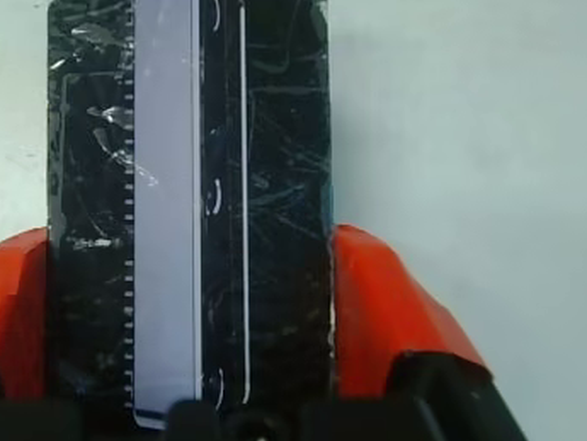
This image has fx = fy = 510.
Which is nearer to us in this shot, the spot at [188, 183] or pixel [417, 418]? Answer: Pixel [417, 418]
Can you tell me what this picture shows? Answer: A scuffed, shiny black rectangular object with a long pale strip down it sits between two orange gripper fingers, against a plain whitish surface.
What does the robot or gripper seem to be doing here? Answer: It seems to be gripping or lining up with a dark, flat object between its two orange fingers.
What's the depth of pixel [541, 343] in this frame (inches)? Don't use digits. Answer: Seven inches
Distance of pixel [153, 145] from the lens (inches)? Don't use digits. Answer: Four inches
